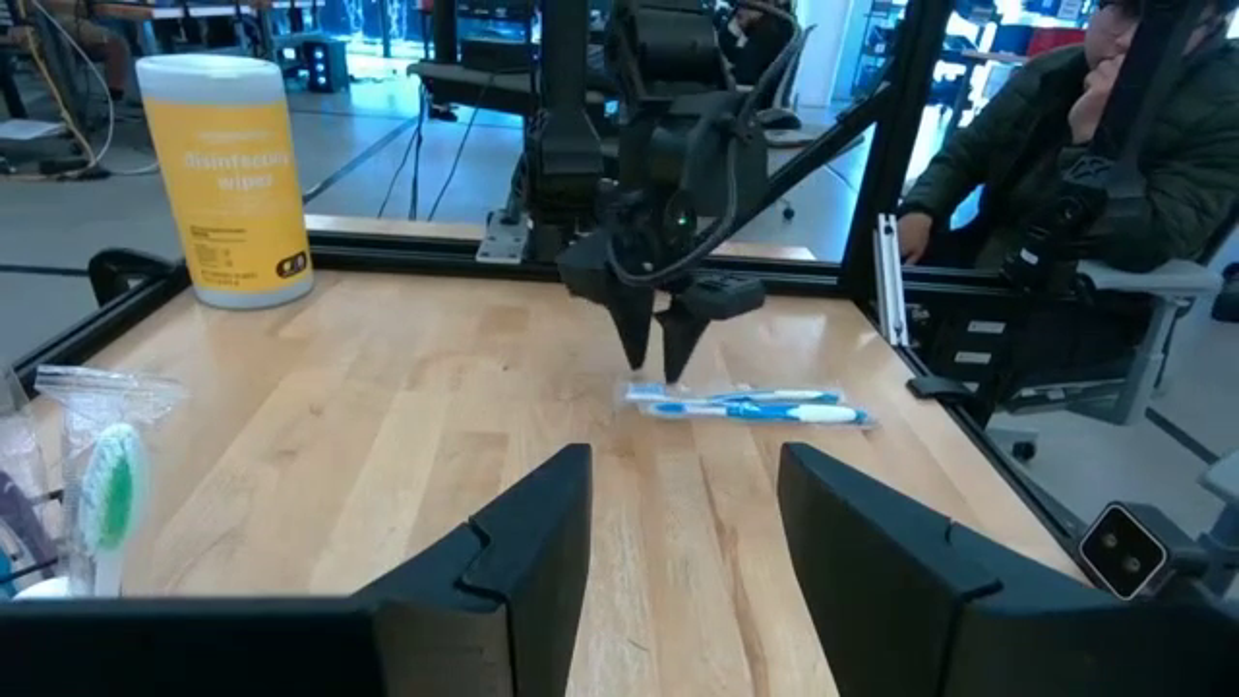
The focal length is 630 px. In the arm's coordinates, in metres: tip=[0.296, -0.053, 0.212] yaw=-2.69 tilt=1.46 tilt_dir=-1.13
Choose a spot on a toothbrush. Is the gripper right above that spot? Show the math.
Toothbrush: pixel (113, 477)
Where the gripper would land: below the image
Gap right in the image ≈ -0.126 m
Gap up in the image ≈ 0.026 m
Image right, in the arm's axes = (cos(yaw), sin(yaw)) = (cos(-2.69), sin(-2.69)) = (-0.900, -0.436)
Image up, in the arm's axes = (-sin(yaw), cos(yaw)) = (0.436, -0.900)
Move = gap right × image right + gap up × image up = -0.126 × (-0.900, -0.436) + 0.026 × (0.436, -0.900) = (0.125, 0.032) m
Target = tip + move = (0.296, -0.053) + (0.125, 0.032) = (0.421, -0.021) m
Distance to move = √(0.125² + 0.032²) = 0.129 m
Lined up (within 0.02 m)? 0.129 ≥ 0.02, so no
